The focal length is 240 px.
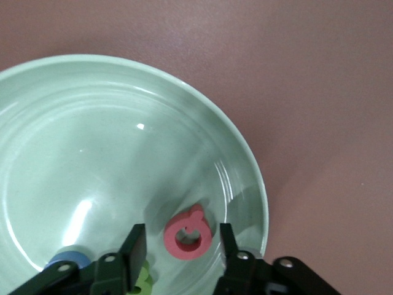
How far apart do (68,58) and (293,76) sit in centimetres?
12.8

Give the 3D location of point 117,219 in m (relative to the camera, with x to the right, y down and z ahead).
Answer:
(-0.054, 0.048, 0.160)

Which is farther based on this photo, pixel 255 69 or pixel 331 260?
pixel 331 260

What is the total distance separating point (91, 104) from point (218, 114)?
76mm

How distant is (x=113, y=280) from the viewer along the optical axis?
9.2cm

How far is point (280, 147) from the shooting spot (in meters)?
0.16

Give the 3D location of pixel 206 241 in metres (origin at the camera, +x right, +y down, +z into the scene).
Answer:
(0.006, 0.063, 0.161)

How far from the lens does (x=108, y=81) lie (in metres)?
0.13

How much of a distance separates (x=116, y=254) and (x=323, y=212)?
14.2 centimetres

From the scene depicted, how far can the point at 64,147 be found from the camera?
0.15m

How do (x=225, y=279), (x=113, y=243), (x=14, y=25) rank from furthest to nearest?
(x=113, y=243) > (x=14, y=25) > (x=225, y=279)

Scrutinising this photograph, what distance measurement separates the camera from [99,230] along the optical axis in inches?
6.36

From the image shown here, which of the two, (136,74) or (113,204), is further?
(113,204)

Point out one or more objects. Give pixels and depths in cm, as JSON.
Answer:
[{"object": "red letter", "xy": [187, 234], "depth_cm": 16.5}]

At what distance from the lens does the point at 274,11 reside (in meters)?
0.14

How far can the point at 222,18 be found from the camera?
0.14 metres

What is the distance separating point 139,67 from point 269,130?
0.09 meters

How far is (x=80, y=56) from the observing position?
114mm
